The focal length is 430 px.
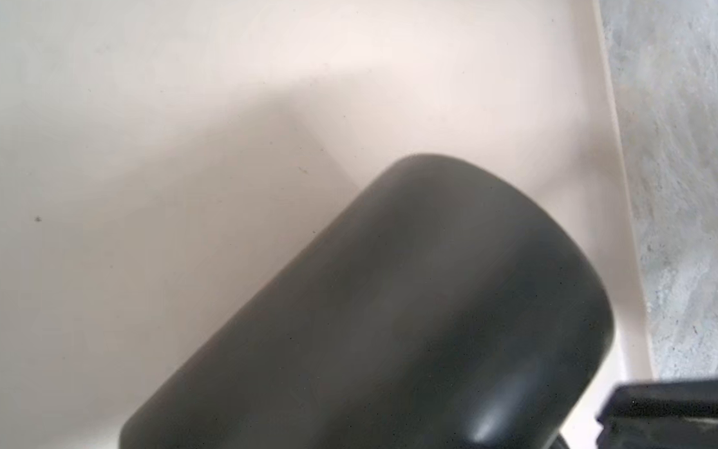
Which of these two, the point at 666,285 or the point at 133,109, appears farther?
the point at 666,285

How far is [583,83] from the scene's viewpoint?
0.209 metres

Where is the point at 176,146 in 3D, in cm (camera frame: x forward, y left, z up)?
(13.6, 5.8, 2.2)

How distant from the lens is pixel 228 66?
0.472 ft

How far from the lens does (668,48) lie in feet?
0.805

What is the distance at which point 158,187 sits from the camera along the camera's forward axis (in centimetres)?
13.4

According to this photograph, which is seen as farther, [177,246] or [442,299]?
[177,246]

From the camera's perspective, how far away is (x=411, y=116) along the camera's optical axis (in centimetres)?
17.2

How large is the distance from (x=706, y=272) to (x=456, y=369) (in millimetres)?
252

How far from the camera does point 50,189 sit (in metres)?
0.122

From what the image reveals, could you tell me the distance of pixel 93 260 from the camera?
4.93 inches

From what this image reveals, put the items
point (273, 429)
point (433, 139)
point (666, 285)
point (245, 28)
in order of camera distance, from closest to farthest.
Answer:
1. point (273, 429)
2. point (245, 28)
3. point (433, 139)
4. point (666, 285)

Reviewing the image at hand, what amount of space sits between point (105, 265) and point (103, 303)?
1.1cm

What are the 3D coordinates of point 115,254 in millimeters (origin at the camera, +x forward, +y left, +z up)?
(128, 73, -9)

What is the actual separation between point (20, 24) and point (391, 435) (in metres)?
0.140

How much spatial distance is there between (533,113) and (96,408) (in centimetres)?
19.8

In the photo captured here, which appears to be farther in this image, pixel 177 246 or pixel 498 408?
pixel 177 246

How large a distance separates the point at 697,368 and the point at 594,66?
175mm

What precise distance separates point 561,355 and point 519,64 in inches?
5.59

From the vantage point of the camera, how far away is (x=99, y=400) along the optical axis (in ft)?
0.407

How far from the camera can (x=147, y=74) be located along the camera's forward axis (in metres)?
0.134

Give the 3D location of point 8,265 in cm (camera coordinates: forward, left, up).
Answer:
(11.7, 9.7, -1.1)

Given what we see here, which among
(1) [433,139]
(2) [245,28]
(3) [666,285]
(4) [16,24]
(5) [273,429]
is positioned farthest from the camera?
(3) [666,285]
